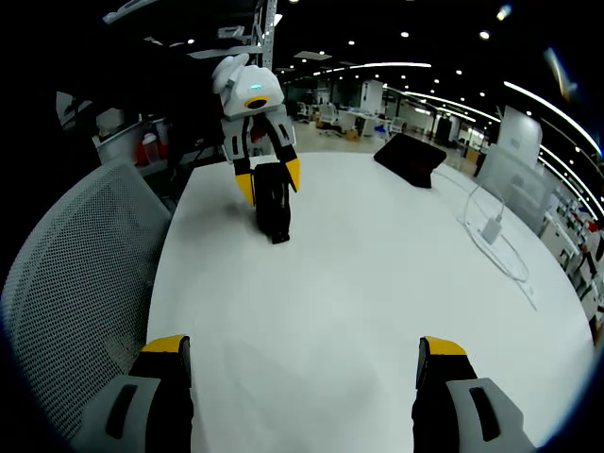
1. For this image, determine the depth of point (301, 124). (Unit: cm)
Roughly 418.4cm.
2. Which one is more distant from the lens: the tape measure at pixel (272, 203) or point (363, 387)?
The tape measure at pixel (272, 203), by depth.
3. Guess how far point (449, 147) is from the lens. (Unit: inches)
About 157.6in from the camera.
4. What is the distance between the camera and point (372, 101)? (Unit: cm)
That's 420.3cm.
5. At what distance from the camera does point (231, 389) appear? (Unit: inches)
Looks like 5.0in.
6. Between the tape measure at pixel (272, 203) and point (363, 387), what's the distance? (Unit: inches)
Approximately 9.1in.
